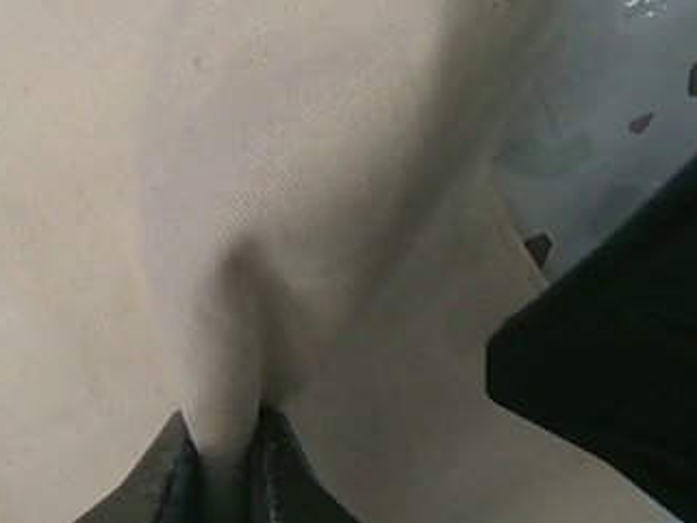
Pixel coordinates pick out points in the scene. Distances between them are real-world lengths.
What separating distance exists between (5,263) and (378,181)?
144mm

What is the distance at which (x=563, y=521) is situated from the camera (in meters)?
0.197

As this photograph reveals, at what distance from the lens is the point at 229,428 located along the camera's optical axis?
0.123m

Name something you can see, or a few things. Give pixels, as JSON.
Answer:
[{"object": "cloth", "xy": [116, 83]}]

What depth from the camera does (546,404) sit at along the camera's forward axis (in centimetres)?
14.1

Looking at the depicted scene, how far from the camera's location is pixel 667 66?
0.589ft

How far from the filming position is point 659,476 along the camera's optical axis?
0.396 ft

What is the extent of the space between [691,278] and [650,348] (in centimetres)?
1.3

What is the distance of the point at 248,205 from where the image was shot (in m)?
0.123

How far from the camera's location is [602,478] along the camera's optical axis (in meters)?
0.194

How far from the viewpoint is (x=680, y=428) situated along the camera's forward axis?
0.391 ft

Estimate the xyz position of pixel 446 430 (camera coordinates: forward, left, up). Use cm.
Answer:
(18.6, -2.1, -3.7)

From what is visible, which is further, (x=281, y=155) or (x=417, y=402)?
(x=417, y=402)

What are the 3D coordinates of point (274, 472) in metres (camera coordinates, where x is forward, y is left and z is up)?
(0.112, 0.010, -0.028)

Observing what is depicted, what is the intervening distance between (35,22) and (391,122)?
130 mm

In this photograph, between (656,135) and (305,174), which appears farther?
(656,135)

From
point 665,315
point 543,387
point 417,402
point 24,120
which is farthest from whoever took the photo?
point 24,120

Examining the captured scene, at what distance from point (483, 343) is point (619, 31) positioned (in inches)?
2.82
